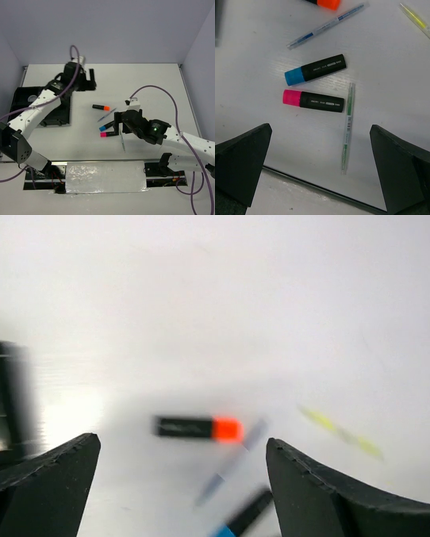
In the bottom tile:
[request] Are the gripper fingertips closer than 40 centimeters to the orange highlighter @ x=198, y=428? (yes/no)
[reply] Yes.
